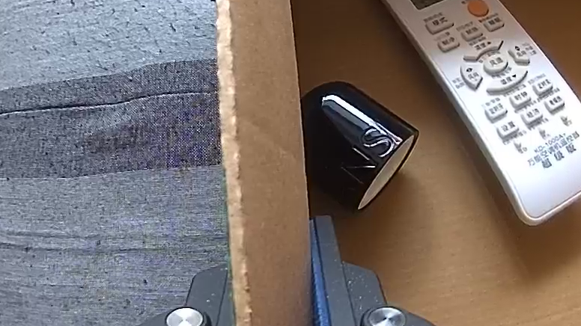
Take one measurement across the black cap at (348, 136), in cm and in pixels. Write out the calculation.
True size ≈ 3.7 cm
Edge pixels: (315, 186), (373, 99)
Apparent size = √((373 - 315)² + (186 - 99)²) = 105 px
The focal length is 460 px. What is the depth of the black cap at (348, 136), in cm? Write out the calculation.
Depth = focal length · true size / apparent size = 460 · 3.7 / 105 = 16.2 cm
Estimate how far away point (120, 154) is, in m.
0.201
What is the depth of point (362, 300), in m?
0.087
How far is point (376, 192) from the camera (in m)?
0.167
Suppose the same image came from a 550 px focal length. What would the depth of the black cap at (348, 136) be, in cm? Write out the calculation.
Depth = focal length · true size / apparent size = 550 · 3.7 / 105 = 19.4 cm
